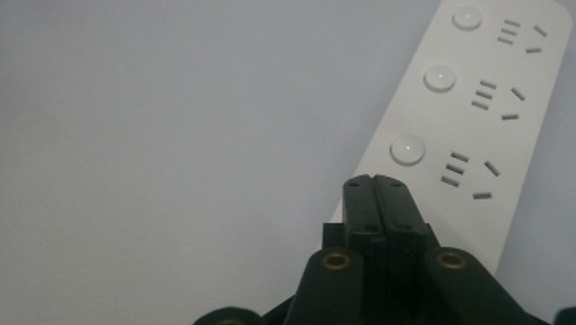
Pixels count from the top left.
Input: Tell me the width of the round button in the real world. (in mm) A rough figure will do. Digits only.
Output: 15
